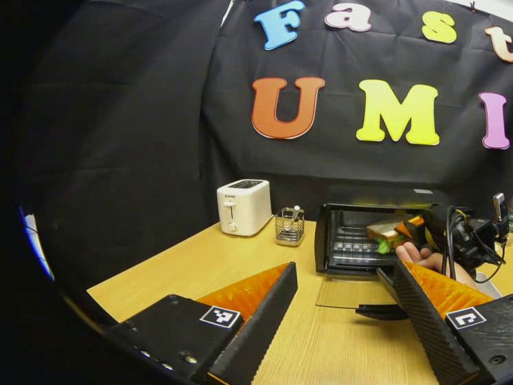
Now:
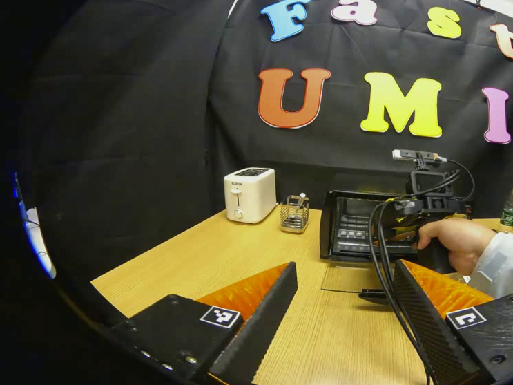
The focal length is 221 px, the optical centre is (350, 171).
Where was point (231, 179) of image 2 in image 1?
[224, 191]
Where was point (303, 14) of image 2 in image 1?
[296, 22]
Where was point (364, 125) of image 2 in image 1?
[359, 134]
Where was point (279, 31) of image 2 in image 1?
[272, 39]
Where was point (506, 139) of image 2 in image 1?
[505, 144]
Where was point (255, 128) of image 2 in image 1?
[249, 139]
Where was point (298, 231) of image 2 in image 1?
[294, 244]
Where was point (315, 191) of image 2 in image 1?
[310, 203]
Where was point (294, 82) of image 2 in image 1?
[288, 91]
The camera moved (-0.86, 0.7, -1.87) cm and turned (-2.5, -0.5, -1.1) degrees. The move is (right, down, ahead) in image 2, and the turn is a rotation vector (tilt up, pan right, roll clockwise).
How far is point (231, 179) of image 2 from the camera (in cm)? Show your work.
Match in image 1: (224, 191)
Lens distortion: too large to triangulate
Depth ≈ 61.1 cm
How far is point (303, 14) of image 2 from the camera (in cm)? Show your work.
Match in image 1: (296, 22)
Lens distortion: too large to triangulate
Depth ≈ 85.8 cm
